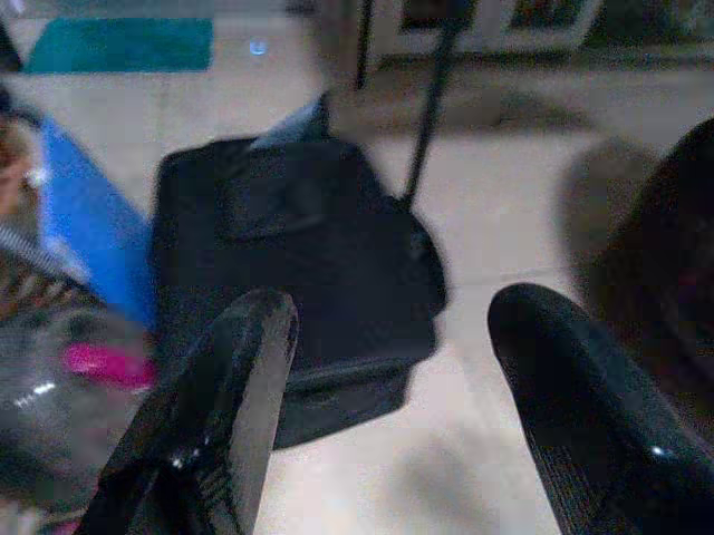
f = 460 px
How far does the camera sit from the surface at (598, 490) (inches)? 2.5 inches.
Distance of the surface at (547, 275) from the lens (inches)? 36.2 inches.
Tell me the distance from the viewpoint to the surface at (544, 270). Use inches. 36.6 inches.
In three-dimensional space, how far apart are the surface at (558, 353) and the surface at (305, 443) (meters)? 0.712 meters.
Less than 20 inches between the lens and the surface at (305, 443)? No.
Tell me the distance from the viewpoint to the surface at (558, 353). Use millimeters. 75 millimeters.
